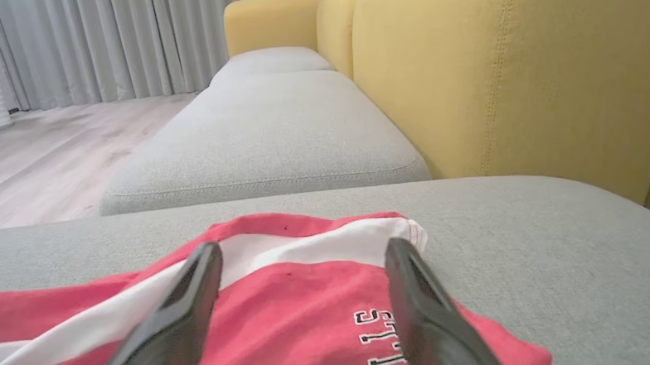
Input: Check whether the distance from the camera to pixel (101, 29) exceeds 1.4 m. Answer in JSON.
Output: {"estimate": true}
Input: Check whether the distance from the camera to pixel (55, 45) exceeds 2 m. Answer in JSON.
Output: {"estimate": true}
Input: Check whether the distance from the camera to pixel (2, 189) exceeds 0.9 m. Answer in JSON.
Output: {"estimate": true}
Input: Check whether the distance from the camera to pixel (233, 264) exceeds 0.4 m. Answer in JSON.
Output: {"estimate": false}
